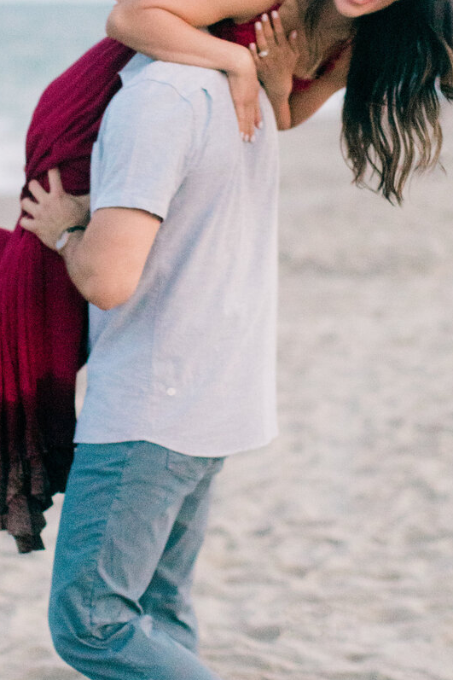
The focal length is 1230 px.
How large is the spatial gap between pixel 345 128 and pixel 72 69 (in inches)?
22.5

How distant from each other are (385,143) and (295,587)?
228cm

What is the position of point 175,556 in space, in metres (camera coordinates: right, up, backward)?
(-0.10, -0.42, -2.47)

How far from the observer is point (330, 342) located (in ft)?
24.7

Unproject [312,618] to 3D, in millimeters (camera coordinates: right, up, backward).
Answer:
(275, -888, -4066)

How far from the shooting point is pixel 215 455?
2.19m

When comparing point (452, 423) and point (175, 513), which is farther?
point (452, 423)

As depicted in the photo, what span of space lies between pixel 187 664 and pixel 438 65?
1.19 meters

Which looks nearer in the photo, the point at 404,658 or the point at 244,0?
the point at 244,0

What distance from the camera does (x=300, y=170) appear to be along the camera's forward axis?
16848mm

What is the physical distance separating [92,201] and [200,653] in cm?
218

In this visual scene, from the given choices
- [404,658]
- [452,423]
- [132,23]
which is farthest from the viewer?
[452,423]

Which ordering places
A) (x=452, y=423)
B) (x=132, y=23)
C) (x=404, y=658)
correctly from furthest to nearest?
(x=452, y=423) → (x=404, y=658) → (x=132, y=23)

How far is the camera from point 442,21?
2.26 m

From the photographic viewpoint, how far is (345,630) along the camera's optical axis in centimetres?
398

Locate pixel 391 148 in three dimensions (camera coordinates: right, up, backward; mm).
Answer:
(328, 380, -2426)

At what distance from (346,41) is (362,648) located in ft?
6.94

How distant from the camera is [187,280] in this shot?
212 centimetres

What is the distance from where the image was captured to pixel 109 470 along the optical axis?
6.99 ft

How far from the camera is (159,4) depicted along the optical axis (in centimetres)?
207

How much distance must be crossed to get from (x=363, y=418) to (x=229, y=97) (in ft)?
13.7

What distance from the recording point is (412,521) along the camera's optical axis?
16.0 ft

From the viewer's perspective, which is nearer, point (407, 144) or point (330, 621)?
point (407, 144)
